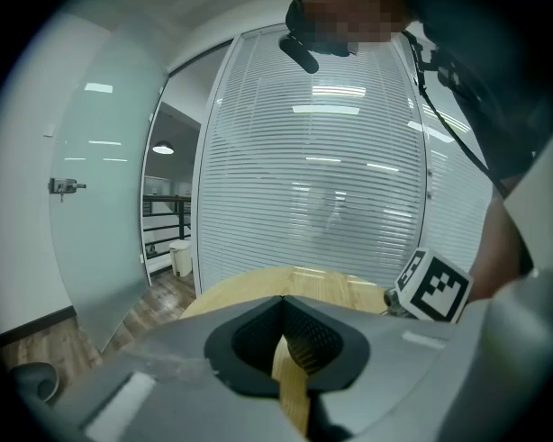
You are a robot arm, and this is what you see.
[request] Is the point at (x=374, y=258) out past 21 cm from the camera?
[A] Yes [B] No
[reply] A
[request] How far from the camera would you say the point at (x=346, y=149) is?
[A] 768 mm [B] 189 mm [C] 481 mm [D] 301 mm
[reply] C
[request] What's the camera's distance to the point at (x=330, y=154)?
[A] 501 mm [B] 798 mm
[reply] A
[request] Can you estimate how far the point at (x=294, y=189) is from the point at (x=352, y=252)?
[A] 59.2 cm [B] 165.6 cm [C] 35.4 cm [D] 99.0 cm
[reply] C
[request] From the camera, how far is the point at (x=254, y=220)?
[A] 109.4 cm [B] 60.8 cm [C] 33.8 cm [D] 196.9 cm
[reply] B
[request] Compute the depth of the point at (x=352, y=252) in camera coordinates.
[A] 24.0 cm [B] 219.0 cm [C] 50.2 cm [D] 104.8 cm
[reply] C
